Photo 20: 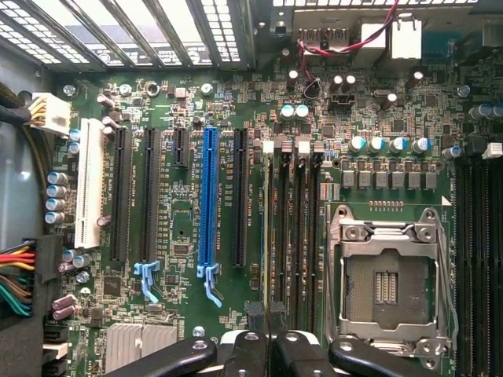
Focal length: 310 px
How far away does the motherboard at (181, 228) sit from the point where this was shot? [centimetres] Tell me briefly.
The motherboard at (181, 228) is at a depth of 21 cm.

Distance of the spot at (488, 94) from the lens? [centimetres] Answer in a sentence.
The spot at (488, 94) has a depth from the camera of 20 cm.

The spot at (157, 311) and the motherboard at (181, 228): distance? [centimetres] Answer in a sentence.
A string stretched from the spot at (157, 311) to the motherboard at (181, 228) would measure 6 cm.

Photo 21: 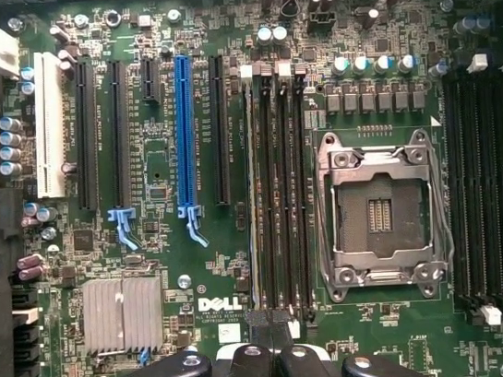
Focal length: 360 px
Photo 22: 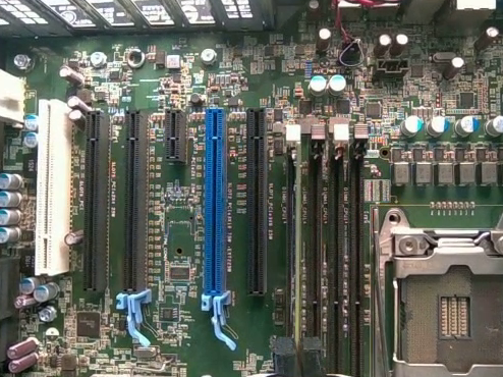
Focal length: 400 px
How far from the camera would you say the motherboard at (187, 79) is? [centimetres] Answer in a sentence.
As far as I can tell, the motherboard at (187, 79) is 21 cm from the camera.

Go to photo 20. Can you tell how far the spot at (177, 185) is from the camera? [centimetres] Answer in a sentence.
The image puts the spot at (177, 185) at a depth of 21 cm.

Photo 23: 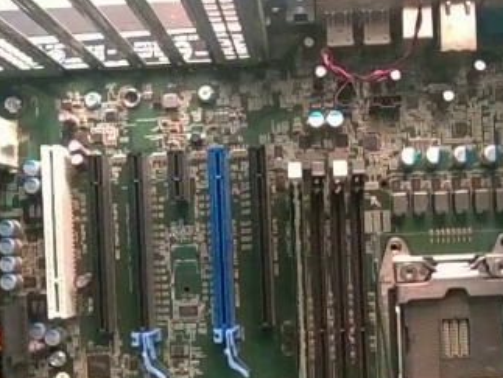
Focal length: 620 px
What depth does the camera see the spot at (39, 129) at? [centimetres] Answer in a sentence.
The camera sees the spot at (39, 129) at a depth of 33 cm.

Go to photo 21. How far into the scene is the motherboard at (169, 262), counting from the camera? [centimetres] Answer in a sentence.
The motherboard at (169, 262) appears at a camera distance of 23 cm.

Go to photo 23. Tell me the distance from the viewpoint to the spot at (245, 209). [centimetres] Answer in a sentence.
The spot at (245, 209) appears at a camera distance of 32 cm.

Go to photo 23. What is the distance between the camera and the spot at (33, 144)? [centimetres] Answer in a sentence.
The camera is separated from the spot at (33, 144) by 33 cm.

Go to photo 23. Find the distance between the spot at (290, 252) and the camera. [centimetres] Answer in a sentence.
From the lens, the spot at (290, 252) is about 31 cm away.

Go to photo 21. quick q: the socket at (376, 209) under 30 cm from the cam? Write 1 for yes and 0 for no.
1

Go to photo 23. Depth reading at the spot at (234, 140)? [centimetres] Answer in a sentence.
The distance from the camera to the spot at (234, 140) is 32 cm.

